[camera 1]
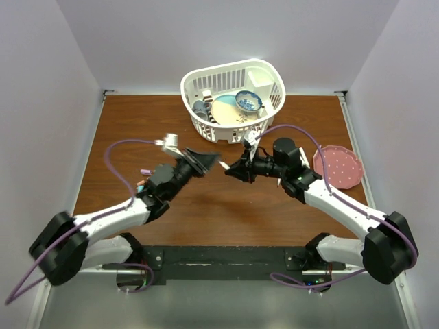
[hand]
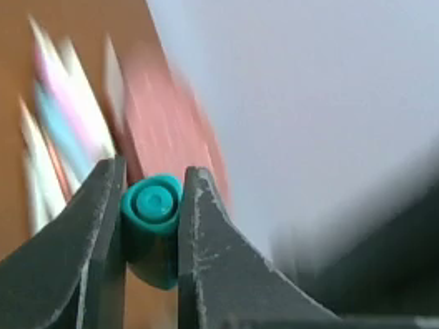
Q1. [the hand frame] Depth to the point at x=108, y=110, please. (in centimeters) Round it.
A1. 60

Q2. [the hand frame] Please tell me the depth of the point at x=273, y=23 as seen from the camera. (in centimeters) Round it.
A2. 77

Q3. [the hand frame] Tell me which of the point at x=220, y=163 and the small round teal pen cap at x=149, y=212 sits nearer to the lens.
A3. small round teal pen cap at x=149, y=212

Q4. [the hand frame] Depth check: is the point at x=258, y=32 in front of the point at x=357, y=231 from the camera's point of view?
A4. no

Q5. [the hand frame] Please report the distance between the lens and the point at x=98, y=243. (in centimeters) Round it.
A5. 10

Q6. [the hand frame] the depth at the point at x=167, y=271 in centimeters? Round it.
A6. 13

